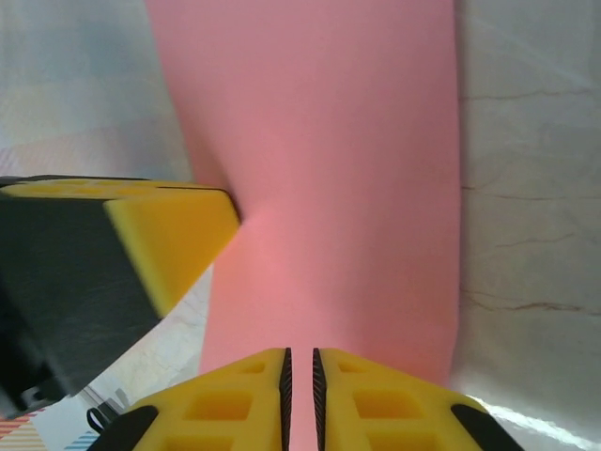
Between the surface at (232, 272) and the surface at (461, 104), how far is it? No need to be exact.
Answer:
4 in
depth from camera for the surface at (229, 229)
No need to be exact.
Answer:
5 in
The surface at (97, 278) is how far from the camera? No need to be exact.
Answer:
4 in
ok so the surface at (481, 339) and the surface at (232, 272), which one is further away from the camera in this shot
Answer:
the surface at (232, 272)
